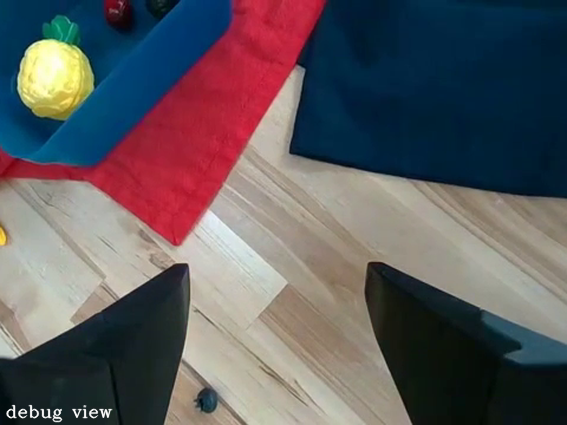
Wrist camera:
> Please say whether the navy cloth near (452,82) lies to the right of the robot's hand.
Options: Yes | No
Yes
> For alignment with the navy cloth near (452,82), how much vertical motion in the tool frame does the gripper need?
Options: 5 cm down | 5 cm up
5 cm up
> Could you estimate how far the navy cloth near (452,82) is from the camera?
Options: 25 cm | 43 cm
25 cm
